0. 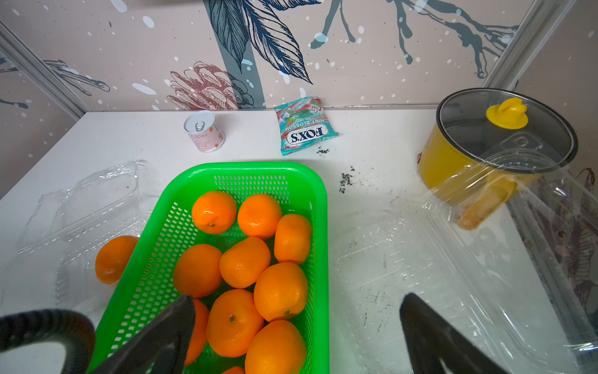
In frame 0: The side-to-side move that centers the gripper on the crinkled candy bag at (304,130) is 0.012m to the right.
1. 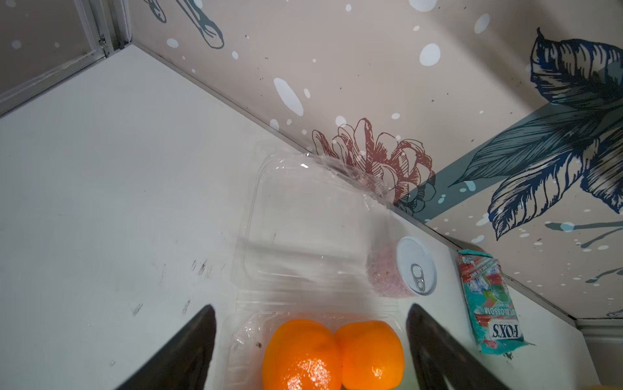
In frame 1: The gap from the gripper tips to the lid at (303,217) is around 0.230m.
